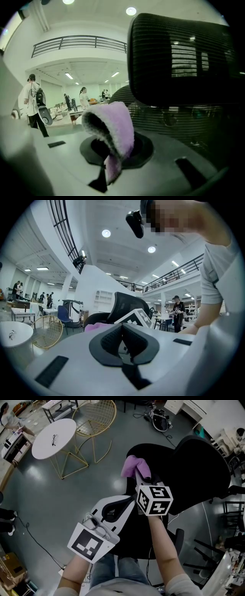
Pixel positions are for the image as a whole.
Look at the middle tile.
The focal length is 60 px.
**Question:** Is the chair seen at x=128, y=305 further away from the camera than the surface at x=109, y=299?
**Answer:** no

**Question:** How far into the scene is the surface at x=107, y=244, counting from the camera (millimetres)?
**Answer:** 3736 millimetres

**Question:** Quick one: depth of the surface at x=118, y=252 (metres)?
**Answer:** 4.551 metres

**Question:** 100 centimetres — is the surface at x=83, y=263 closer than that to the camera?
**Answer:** no

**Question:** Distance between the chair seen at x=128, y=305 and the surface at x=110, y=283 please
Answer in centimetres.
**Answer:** 319.8 centimetres

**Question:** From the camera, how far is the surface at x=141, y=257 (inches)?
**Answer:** 178.8 inches

